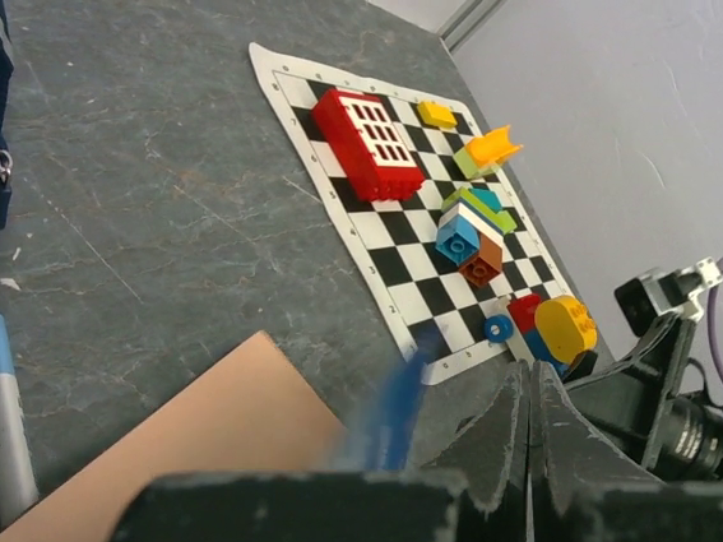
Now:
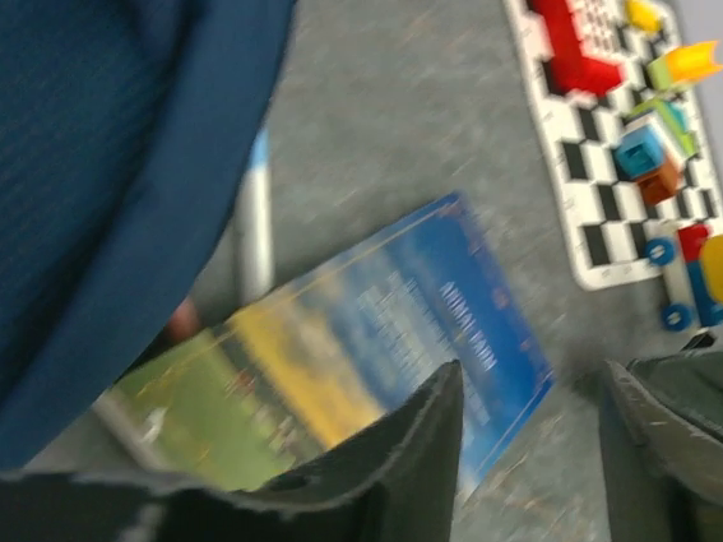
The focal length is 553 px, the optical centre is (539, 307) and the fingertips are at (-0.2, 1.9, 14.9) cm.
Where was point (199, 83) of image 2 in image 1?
out of view
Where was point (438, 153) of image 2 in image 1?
[233, 298]
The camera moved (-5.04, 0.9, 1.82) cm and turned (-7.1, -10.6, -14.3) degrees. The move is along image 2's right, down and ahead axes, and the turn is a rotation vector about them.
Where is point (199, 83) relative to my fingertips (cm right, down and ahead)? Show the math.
In image 1: out of view, so can't triangulate
Depth by eye: about 16.7 cm
Right of the camera: about -10.4 cm
Down from the camera: about -6.9 cm
Offset = (right, down, depth) - fingertips = (-10.4, -6.9, 16.7) - (-0.2, 1.9, 14.9) = (-10.2, -8.8, 1.8) cm
If I closed now, would that point be between the fingertips? no
